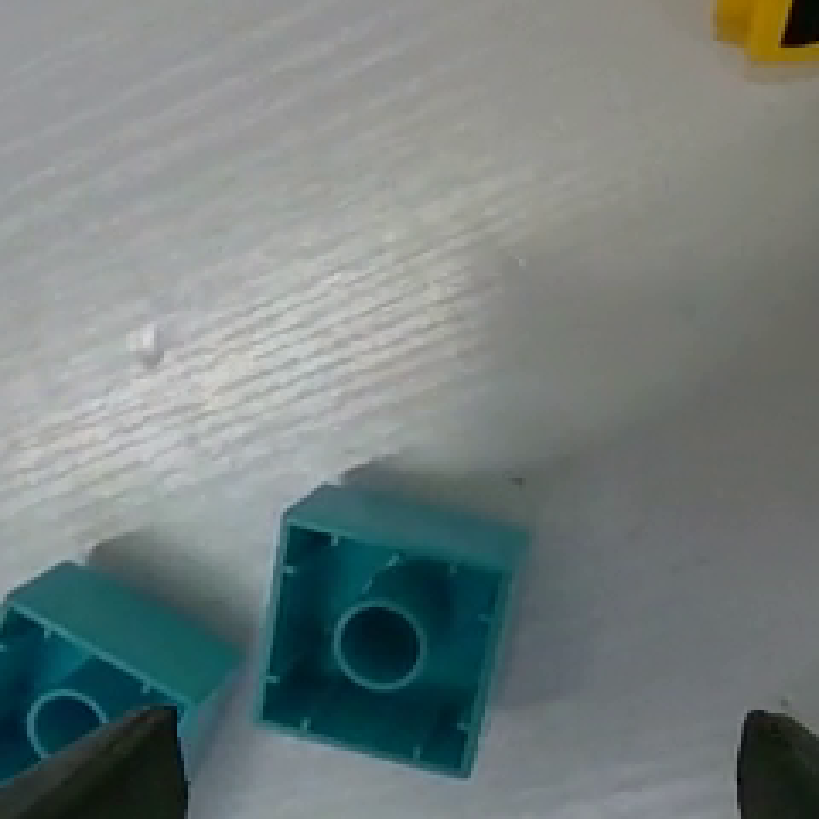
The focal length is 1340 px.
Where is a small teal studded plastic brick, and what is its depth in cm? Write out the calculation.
Location: (390, 588)
Edges: (353, 748), (413, 503)
Apparent size = √((413 - 353)² + (748 - 503)²) = 252 px
Real size ≈ 3.5 cm
Distance from the camera = focal length · real size / apparent size = 1340 · 3.5 / 252 = 18.6 cm
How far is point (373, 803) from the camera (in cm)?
21.2
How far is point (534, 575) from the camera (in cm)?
19.7
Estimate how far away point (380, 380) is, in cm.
19.3
